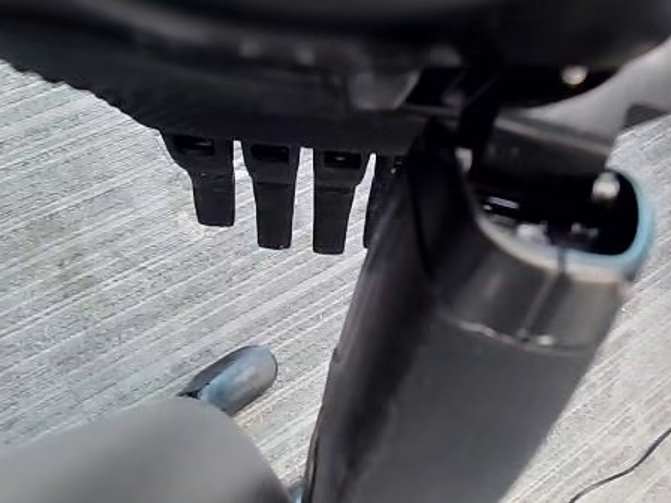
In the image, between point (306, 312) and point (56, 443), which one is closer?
point (56, 443)

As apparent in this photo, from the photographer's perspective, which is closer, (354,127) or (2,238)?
(354,127)

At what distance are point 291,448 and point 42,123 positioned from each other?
1.806ft

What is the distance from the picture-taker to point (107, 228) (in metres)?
0.62

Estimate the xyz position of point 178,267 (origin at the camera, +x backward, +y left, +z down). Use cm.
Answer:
(-62.7, 21.2, 2.2)

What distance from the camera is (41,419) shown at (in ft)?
1.89

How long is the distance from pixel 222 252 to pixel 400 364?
0.60 metres

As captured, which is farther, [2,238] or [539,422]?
[2,238]

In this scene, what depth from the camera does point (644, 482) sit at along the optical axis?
2.156 feet

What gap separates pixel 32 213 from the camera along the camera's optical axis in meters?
0.62

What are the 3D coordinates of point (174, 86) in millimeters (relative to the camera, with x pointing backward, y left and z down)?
(-64, 22, -22)

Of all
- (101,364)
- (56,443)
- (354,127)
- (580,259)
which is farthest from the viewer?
(101,364)

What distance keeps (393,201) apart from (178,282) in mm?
603

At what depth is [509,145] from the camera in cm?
5.5

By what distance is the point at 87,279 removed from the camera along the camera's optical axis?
0.61 meters

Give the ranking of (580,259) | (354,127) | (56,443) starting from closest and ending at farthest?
(580,259) → (354,127) → (56,443)

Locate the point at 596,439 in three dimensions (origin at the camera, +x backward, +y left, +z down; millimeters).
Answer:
(-659, -390, 280)

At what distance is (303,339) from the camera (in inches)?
24.66

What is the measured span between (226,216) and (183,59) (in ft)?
0.31

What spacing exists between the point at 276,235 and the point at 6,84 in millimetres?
684

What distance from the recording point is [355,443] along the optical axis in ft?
0.23

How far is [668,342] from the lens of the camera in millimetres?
702

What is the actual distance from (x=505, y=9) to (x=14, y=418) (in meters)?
0.70
